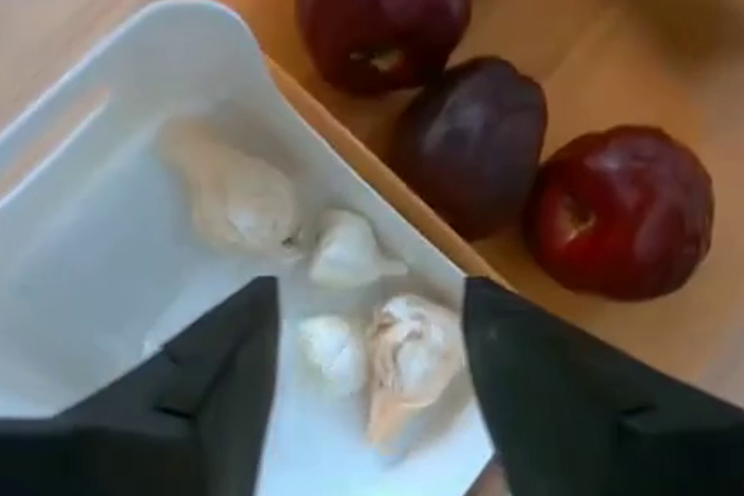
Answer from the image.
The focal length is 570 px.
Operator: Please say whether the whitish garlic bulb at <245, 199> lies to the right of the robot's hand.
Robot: No.
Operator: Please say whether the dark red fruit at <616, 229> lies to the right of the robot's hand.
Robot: Yes.
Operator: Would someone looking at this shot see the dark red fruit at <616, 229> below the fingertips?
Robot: No.
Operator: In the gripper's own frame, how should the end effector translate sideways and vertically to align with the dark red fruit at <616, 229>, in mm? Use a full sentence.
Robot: Aligning the claw with the dark red fruit at <616, 229> in the tool frame takes 102 mm to the right and 27 mm down.
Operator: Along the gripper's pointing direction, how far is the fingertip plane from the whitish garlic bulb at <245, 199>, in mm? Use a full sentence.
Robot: Along the gripper's pointing direction, the whitish garlic bulb at <245, 199> lies ahead of the fingertips by 104 mm.
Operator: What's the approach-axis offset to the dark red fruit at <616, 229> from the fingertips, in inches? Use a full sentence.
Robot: The gripper's remaining advance to be level with the dark red fruit at <616, 229> is 4.2 in.
